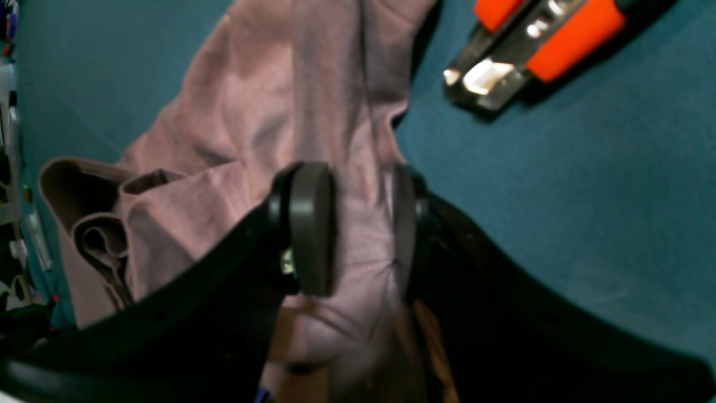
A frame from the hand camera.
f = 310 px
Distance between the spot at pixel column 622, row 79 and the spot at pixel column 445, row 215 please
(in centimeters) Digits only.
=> 6
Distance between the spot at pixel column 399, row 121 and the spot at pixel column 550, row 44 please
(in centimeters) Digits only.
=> 5
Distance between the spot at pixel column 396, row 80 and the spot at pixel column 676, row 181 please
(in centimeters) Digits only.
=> 8
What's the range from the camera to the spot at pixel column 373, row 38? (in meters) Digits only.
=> 0.10
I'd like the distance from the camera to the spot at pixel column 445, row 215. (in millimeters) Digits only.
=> 84
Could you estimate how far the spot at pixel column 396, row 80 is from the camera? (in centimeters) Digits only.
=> 10
